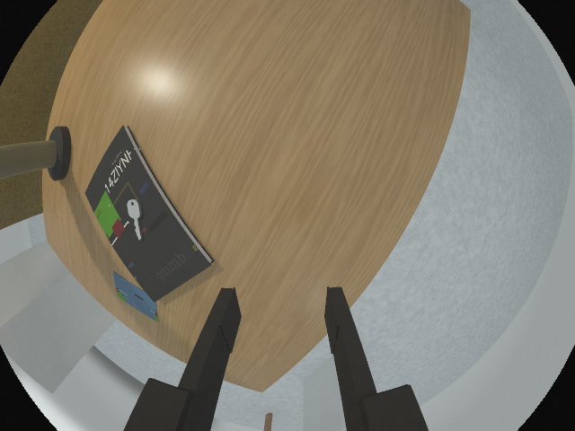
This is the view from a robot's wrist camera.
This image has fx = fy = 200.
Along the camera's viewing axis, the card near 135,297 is 0.20 metres out.
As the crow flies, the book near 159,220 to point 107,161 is 0.10 metres.
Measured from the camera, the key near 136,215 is 0.16 metres away.
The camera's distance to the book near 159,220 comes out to 0.16 metres.
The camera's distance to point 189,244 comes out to 0.17 metres.
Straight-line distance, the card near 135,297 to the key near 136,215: 0.14 metres.
